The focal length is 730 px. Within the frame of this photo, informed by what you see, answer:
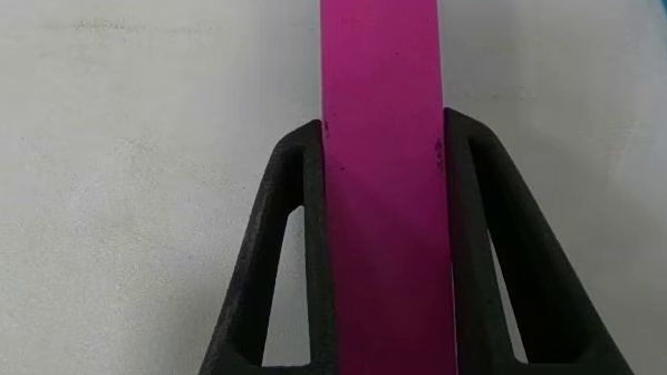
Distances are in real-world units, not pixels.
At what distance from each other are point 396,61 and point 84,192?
0.064 m

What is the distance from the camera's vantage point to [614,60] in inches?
5.48

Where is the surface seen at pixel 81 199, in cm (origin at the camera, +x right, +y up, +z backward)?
(-4.8, -0.2, -13.8)

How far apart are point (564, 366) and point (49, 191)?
99 mm

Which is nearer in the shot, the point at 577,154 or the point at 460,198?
the point at 460,198

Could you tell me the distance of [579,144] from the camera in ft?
0.445

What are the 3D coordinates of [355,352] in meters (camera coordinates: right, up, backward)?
(0.003, -0.026, -0.116)

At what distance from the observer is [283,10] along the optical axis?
145 mm

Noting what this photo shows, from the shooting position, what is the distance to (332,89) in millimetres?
123

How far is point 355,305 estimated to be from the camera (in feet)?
0.385

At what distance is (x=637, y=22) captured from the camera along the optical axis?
141mm

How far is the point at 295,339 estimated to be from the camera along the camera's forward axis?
13.1 cm

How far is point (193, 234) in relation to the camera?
13.5 centimetres

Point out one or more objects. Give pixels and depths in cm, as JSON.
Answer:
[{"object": "pink bar", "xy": [382, 54], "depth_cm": 12.3}]

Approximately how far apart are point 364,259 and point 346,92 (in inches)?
1.11

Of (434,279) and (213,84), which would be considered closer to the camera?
(434,279)

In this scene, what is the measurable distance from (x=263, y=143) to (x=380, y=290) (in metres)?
0.039
